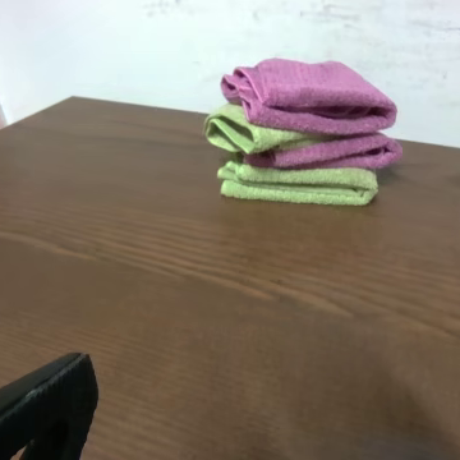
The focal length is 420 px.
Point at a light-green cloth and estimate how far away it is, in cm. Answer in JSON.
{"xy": [344, 185], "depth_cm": 42.1}
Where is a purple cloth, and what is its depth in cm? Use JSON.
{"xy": [298, 96], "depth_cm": 36.6}
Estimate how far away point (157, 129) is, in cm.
58.7
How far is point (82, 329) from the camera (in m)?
0.294
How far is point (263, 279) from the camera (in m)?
0.341
